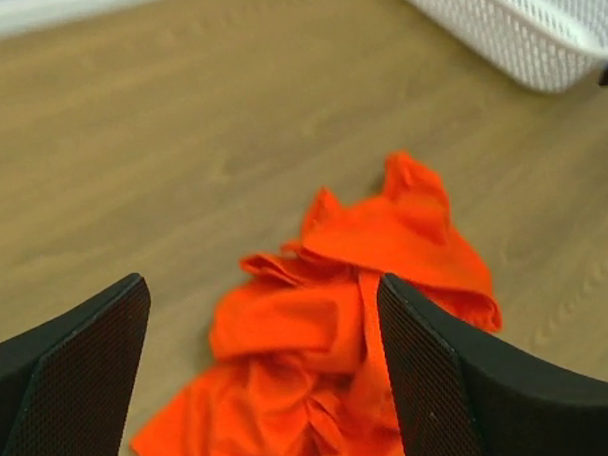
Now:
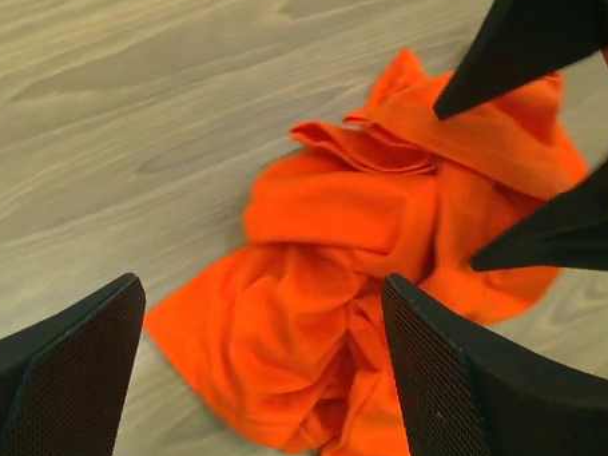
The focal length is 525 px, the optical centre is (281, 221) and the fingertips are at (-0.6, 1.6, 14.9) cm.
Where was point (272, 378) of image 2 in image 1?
out of view
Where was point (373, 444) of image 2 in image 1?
out of view
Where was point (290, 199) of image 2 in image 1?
[246, 318]
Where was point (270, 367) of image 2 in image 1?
out of view
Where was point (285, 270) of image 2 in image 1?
[248, 379]
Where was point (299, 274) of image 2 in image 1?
[261, 381]
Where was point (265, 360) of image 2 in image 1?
out of view
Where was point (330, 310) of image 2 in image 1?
[292, 406]
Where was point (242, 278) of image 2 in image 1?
[213, 393]
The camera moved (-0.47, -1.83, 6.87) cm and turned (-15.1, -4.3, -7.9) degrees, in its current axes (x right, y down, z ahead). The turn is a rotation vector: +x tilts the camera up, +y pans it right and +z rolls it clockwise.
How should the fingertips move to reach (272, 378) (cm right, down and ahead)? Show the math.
Match in image 1: out of view, so can't triangulate
Estimated depth ≈ 27.2 cm
Right of the camera = (x - centre x) × depth / focal length = (272 - 281) × 27.2 / 525 = -0.5 cm
Down from the camera = (y - centre y) × depth / focal length = (378 - 221) × 27.2 / 525 = 8.1 cm
Offset = (right, down, depth) - fingertips = (-0.5, 8.1, 27.2) - (-0.6, 1.6, 14.9) = (0.1, 6.5, 12.3) cm
Between the fingers? no
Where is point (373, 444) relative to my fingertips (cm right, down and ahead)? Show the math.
Match in image 1: out of view, so can't triangulate
Estimated depth ≈ 27.9 cm
Right of the camera = (x - centre x) × depth / focal length = (373 - 281) × 27.9 / 525 = 4.9 cm
Down from the camera = (y - centre y) × depth / focal length = (444 - 221) × 27.9 / 525 = 11.9 cm
Offset = (right, down, depth) - fingertips = (4.9, 11.9, 27.9) - (-0.6, 1.6, 14.9) = (5.5, 10.3, 13.0) cm
Between the fingers? no
